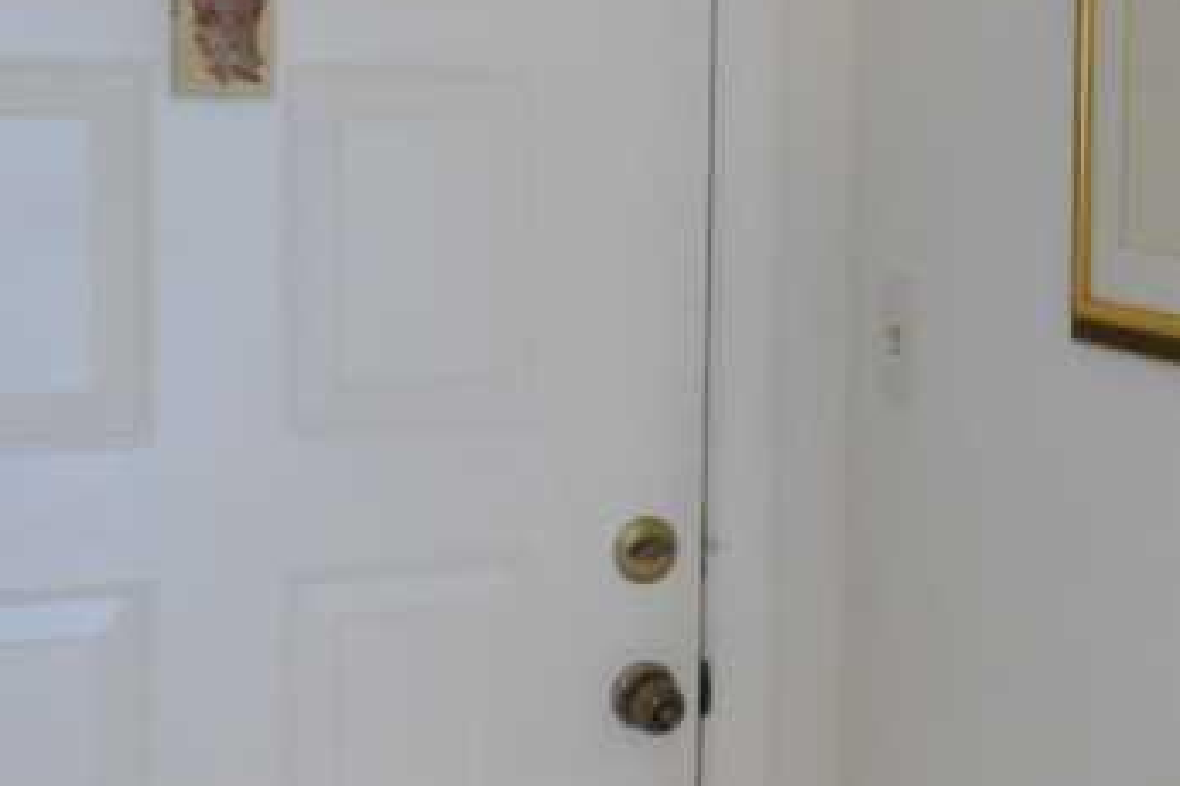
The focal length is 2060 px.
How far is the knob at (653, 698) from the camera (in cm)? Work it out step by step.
Opposite edges: (608, 699), (689, 699)
True size ≈ 7.6 cm
Size in the image = 689 - 608 = 81 px
Distance = focal length × true size / size in the image = 2060 × 7.6 / 81 = 193.3 cm
